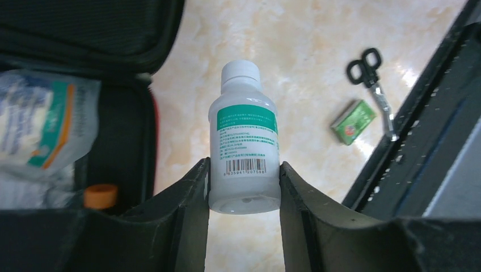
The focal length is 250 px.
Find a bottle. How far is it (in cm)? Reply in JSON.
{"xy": [244, 141], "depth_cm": 13.2}
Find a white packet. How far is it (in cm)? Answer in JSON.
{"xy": [39, 124], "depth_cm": 21.5}
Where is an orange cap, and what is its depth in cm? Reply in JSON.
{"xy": [100, 196], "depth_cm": 23.3}
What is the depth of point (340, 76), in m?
0.346
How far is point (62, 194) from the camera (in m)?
0.240
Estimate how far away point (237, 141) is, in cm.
13.2
